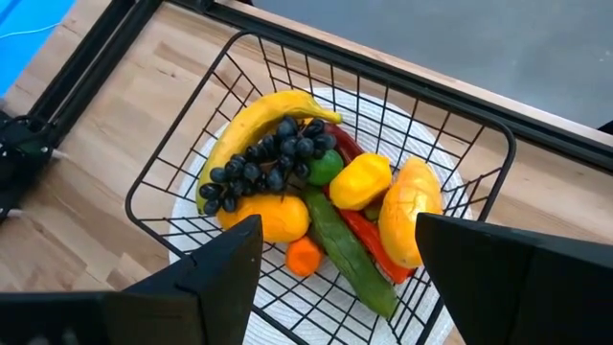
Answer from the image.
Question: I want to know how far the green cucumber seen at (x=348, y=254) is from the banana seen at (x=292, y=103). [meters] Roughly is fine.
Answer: 0.17

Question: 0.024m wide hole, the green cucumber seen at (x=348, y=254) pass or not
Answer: No.

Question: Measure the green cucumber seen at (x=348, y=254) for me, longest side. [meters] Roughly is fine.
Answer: 0.16

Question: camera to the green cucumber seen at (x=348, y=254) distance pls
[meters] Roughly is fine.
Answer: 0.32

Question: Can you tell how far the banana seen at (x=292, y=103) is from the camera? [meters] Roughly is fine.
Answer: 0.34

